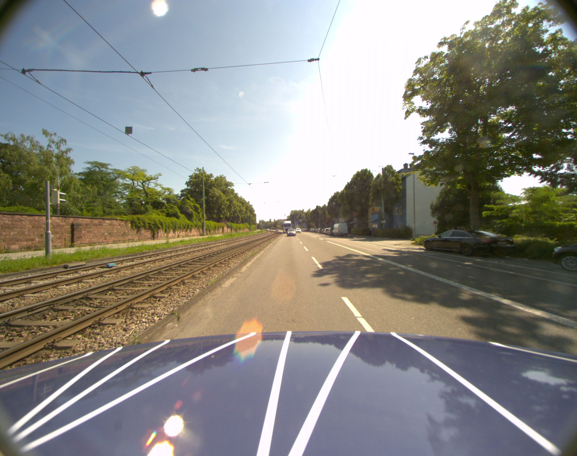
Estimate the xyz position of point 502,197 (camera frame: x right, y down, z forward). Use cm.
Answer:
(1656, -256, 1573)

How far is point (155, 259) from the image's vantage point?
11.5 m

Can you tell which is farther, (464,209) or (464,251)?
(464,209)

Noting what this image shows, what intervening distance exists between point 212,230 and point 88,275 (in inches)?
1305

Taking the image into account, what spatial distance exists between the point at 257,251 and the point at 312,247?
495 centimetres

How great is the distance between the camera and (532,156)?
12146 mm

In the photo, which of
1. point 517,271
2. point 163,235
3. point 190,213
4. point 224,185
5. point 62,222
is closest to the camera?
point 517,271

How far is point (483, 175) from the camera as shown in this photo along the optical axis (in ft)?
43.2

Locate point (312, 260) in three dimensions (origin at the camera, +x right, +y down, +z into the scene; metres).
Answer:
(1.15, 1.50, 10.17)

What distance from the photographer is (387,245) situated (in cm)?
1879

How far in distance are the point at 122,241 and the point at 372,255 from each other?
2000 centimetres

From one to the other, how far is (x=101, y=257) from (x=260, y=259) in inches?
292

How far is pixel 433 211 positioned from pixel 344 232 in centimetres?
1919

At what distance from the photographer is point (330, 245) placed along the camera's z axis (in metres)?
18.1

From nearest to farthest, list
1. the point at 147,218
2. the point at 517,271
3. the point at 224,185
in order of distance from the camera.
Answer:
the point at 517,271 < the point at 147,218 < the point at 224,185

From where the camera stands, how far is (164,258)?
1161 centimetres

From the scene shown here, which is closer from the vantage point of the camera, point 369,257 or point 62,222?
point 369,257

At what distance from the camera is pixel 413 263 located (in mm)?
8995

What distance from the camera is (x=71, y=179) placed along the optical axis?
25550mm

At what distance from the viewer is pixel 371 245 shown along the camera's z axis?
1825cm

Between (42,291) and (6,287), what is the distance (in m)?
1.53

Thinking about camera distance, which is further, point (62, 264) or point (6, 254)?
point (6, 254)

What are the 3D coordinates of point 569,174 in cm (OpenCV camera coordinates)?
(3084, -609, 2229)
